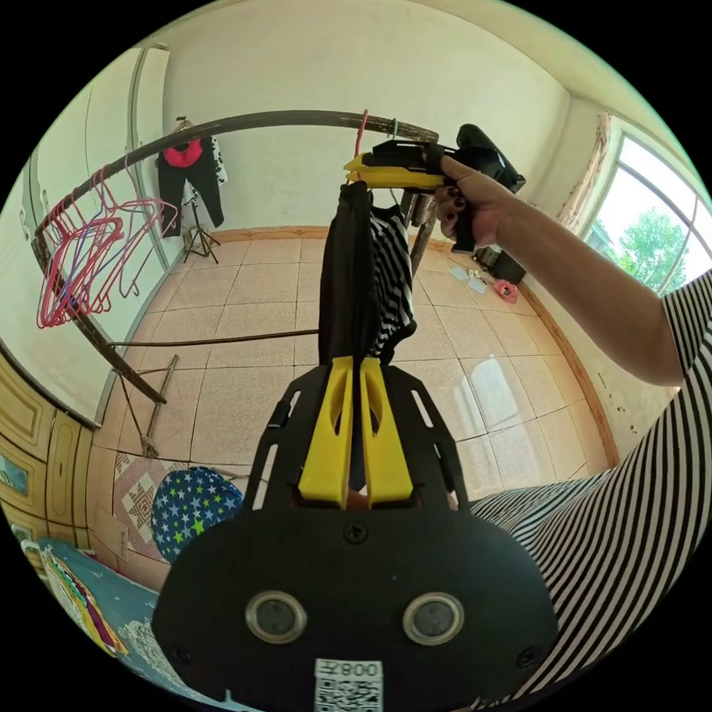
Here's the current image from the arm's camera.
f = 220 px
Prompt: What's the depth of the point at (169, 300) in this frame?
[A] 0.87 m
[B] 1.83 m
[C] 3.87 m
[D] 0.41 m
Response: B

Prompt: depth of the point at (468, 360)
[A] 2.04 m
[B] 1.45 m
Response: A

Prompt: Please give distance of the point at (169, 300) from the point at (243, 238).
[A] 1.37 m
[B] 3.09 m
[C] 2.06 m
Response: A

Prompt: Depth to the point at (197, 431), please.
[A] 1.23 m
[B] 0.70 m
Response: A

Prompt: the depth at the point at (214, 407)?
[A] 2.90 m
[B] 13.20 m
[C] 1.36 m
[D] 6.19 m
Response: C

